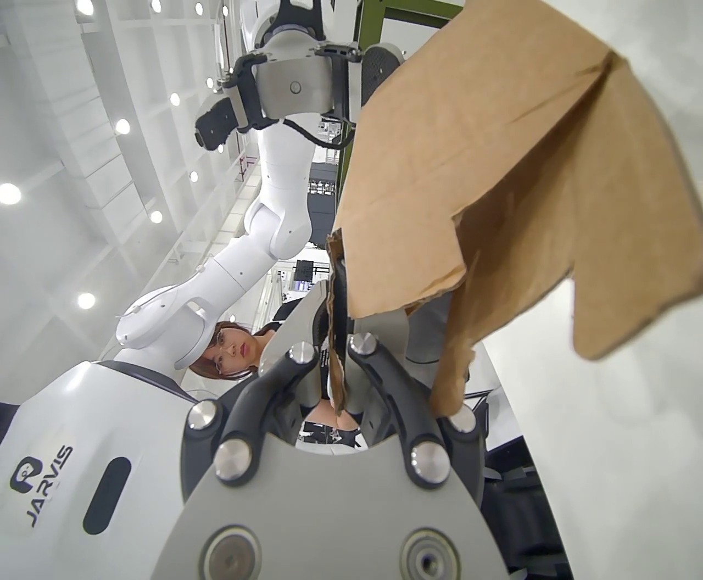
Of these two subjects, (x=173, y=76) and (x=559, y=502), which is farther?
(x=173, y=76)

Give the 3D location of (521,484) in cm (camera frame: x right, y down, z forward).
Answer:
(40.8, 47.9, 55.5)

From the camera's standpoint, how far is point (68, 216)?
3300 mm

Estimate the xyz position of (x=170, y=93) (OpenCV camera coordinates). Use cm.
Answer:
(-298.4, -315.9, 426.6)

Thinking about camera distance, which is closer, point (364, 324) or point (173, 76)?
point (364, 324)

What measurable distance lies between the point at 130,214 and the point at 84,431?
5.11 metres

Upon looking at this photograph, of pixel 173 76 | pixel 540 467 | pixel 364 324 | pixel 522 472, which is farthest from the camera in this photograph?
pixel 173 76

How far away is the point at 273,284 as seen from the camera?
212.26 inches

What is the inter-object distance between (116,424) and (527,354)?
470mm

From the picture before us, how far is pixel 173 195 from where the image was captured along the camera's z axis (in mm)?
4750

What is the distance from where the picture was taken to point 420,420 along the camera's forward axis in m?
0.06

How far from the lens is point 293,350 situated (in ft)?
0.28

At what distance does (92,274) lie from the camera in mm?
3618

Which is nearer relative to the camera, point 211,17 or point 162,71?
point 162,71

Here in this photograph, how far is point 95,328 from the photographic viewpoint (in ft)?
12.13

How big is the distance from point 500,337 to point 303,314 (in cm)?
33.4

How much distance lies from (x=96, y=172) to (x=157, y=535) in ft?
16.26

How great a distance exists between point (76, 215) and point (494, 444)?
511.7 cm

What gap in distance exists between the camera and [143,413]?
0.966 ft

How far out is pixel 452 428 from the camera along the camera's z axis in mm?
65

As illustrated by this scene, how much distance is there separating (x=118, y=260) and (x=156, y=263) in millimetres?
637

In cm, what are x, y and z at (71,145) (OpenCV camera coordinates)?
(-355.3, -170.6, 310.5)

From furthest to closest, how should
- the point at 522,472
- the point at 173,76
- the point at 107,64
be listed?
the point at 173,76
the point at 107,64
the point at 522,472
